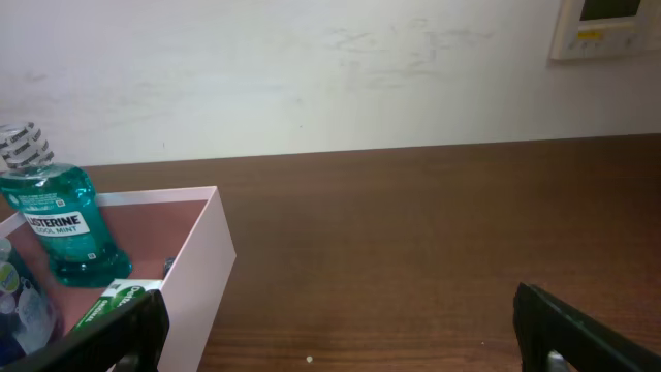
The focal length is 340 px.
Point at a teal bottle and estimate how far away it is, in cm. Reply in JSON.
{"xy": [46, 187], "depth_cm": 29.0}
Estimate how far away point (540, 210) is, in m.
0.422
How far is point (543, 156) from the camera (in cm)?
55.7
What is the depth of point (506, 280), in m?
0.326
